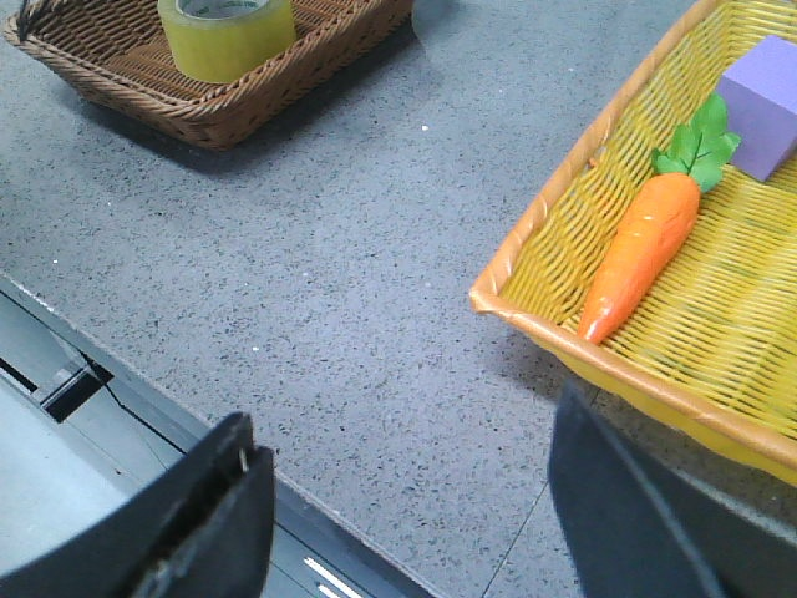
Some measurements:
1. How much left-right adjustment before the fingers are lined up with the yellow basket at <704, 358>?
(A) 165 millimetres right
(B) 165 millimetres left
(A)
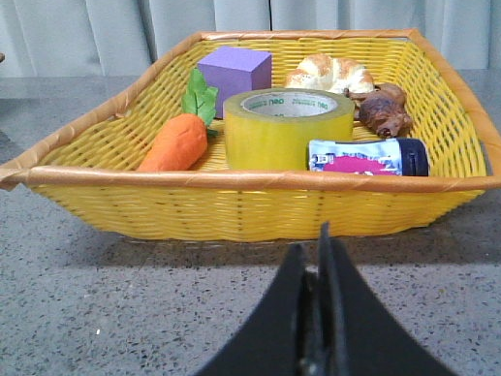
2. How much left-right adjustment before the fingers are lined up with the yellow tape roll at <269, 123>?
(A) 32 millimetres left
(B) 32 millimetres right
(A)
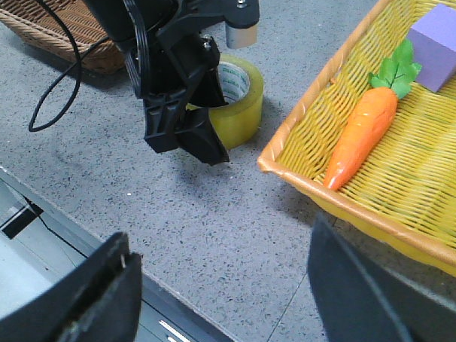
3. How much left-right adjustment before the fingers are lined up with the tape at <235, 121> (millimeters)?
17 millimetres right
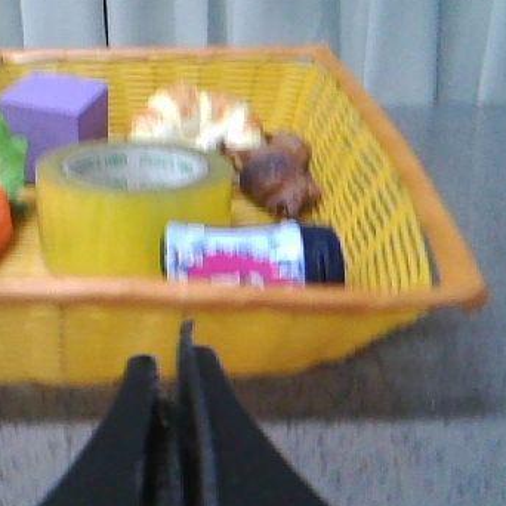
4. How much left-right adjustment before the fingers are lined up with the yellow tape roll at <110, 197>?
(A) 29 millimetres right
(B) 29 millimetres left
(B)
